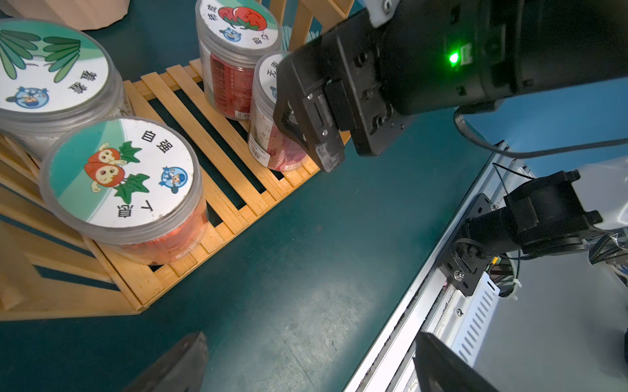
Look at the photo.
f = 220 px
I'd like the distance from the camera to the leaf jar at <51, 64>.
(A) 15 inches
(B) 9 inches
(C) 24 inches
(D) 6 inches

D

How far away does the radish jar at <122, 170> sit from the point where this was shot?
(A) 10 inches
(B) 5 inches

B

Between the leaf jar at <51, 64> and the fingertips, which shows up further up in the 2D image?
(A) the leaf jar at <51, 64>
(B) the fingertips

A

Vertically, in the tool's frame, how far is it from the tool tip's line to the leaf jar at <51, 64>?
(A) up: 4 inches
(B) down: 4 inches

A

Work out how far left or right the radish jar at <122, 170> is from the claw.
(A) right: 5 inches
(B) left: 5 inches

B

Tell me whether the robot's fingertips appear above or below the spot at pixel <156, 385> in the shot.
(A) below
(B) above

B

